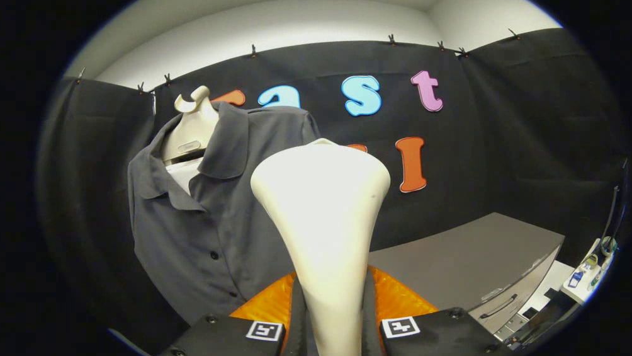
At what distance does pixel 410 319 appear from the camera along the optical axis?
0.191 feet

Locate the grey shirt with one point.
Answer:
[214, 215]

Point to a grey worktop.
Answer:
(466, 259)

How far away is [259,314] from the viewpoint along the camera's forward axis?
7.4cm

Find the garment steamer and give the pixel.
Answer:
(322, 215)

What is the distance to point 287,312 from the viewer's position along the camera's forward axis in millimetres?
77

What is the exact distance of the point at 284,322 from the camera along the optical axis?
0.07 metres

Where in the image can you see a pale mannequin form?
[192,122]

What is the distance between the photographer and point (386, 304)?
78mm

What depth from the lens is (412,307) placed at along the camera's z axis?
0.07m
